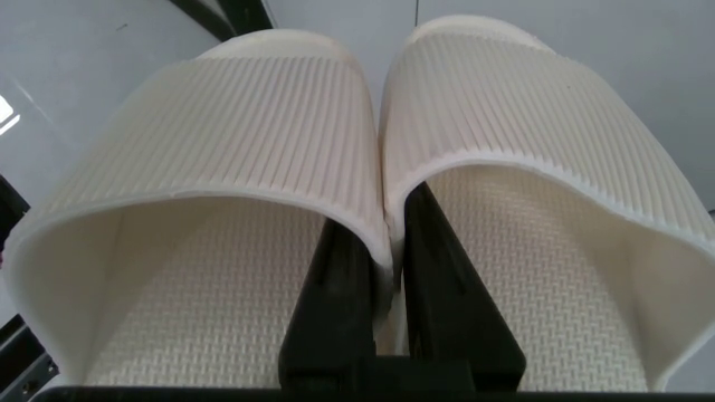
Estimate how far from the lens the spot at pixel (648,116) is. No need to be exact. It's roughly 0.36 meters from the lens.
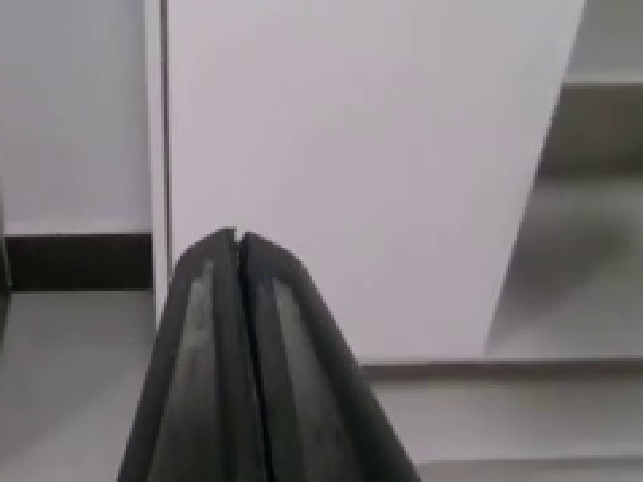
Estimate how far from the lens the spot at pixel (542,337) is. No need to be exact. It's roughly 0.80 meters from the lens.
